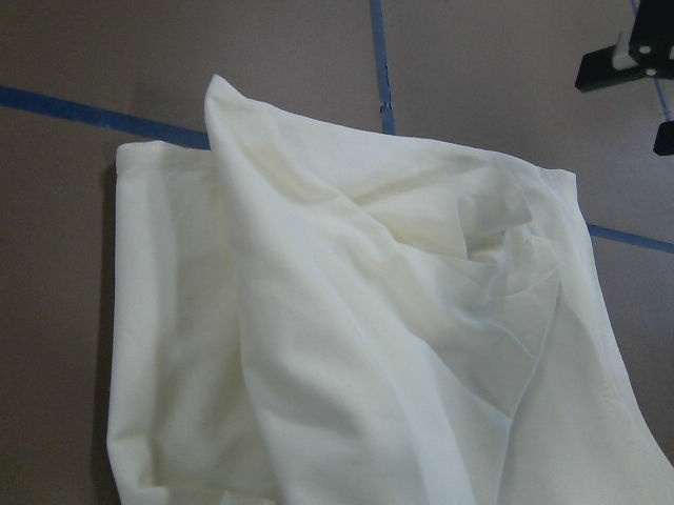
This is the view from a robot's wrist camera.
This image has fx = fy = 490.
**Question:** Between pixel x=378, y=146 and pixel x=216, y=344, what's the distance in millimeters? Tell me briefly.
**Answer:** In the real scene, pixel x=378, y=146 and pixel x=216, y=344 are separated by 153 millimetres, point to point.

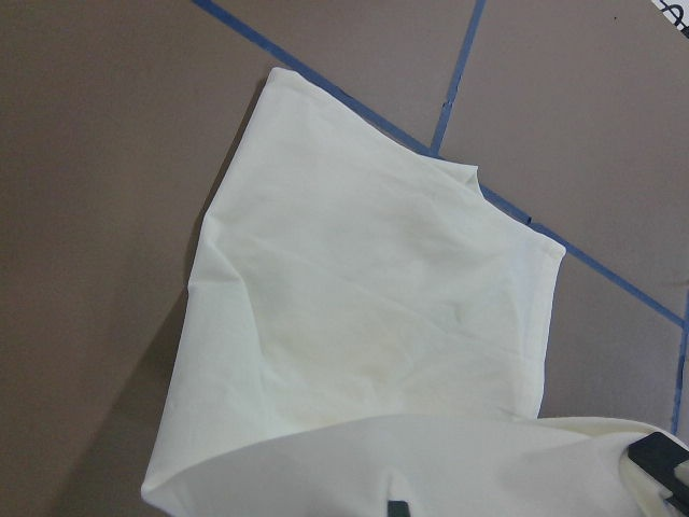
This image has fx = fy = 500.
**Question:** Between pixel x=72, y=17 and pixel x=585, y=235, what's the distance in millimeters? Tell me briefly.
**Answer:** In the real scene, pixel x=72, y=17 and pixel x=585, y=235 are separated by 500 millimetres, point to point.

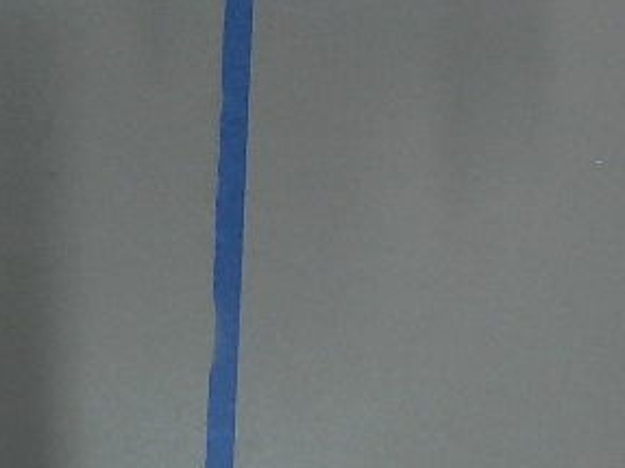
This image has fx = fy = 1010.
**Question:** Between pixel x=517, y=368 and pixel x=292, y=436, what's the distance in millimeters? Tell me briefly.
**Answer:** In the real scene, pixel x=517, y=368 and pixel x=292, y=436 are separated by 85 millimetres, point to point.

